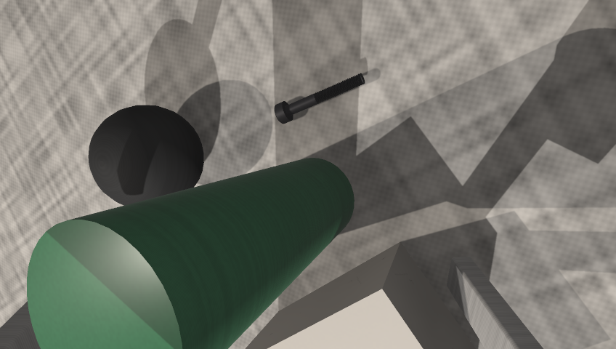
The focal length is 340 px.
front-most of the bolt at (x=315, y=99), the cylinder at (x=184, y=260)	cylinder
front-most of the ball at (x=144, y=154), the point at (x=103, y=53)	ball at (x=144, y=154)
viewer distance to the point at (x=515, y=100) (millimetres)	102
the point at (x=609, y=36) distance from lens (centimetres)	9.2
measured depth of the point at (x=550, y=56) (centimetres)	9.7
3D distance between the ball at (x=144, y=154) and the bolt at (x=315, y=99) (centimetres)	6.0
